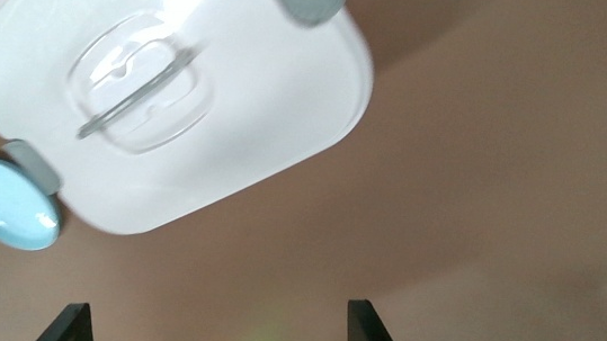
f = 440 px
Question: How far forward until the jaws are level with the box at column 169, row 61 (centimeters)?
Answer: 17.8

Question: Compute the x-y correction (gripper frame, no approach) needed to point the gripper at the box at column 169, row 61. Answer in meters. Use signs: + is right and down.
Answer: [-0.047, -0.108]

